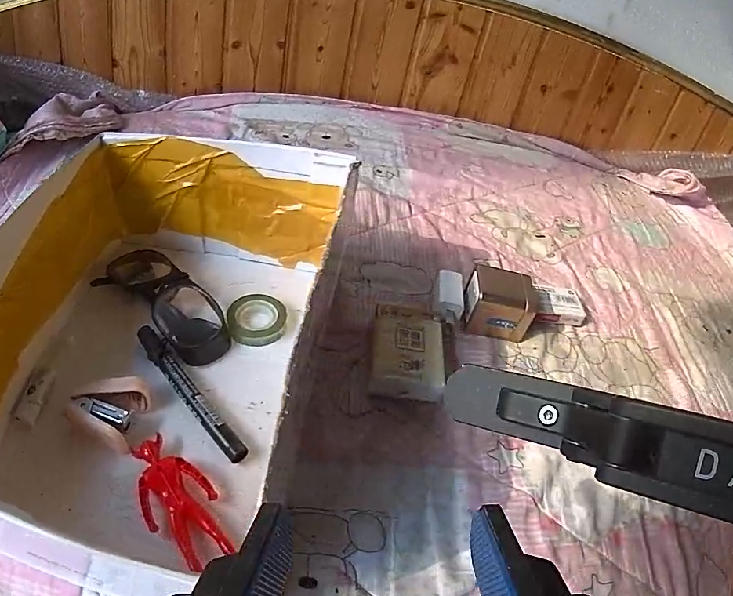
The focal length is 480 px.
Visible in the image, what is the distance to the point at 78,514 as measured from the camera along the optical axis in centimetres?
24.5

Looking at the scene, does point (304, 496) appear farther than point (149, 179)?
No

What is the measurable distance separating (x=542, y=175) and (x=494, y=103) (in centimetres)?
14.6

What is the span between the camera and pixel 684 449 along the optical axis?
7.4cm

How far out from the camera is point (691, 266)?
1.981 ft

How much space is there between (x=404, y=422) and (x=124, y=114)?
653 mm

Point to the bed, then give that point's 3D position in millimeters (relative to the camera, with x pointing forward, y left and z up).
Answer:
(617, 236), at (604, -344, 98)

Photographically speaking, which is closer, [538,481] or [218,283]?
[538,481]

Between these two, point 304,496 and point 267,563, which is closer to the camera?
point 267,563

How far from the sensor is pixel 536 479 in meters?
0.311

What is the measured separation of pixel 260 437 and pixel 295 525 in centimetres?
6.6

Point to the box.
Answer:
[303,346]

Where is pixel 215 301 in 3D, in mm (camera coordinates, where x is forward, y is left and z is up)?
(374, 121, 0)

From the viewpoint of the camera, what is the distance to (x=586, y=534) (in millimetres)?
287

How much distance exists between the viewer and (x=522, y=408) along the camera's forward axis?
130 millimetres

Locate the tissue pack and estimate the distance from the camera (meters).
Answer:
[409,352], 0.353 meters

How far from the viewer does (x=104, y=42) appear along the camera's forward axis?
23.60 inches

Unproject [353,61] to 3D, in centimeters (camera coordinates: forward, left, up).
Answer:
(67.3, 2.2, 36.3)

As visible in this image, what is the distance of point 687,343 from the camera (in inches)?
18.37

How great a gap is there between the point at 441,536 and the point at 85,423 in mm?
246
